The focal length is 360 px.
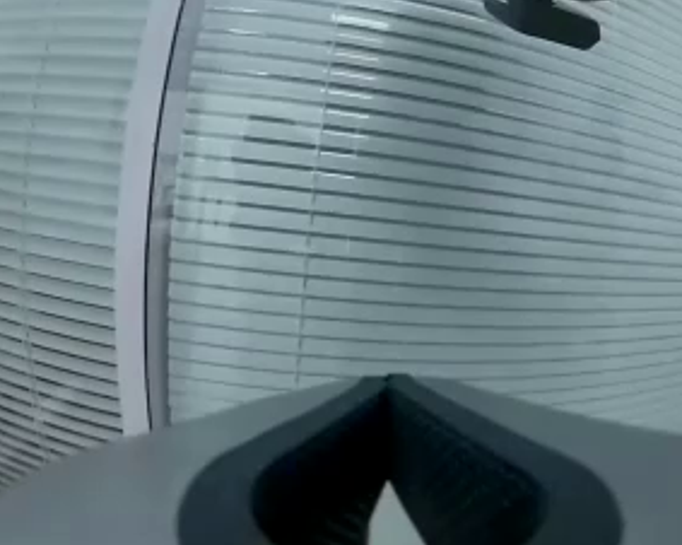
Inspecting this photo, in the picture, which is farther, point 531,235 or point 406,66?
point 531,235

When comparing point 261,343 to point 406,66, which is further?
point 261,343

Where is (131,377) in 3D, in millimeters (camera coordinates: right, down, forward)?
(-224, 117, 370)

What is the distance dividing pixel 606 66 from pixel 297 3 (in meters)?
0.37

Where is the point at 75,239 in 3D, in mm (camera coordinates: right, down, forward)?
(-280, -25, 345)

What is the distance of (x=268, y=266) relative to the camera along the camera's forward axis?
369 millimetres

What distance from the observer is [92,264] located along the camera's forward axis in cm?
35.2

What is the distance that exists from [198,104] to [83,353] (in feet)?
0.98

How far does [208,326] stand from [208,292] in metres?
0.04

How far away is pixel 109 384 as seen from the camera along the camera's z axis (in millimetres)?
383

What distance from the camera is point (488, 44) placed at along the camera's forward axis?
0.31m

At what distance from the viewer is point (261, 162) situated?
1.118 ft

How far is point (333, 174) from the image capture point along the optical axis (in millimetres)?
347

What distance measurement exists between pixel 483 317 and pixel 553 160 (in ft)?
0.64

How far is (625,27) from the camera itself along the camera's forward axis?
306mm

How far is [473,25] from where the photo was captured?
0.31 metres

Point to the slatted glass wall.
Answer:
(331,71)
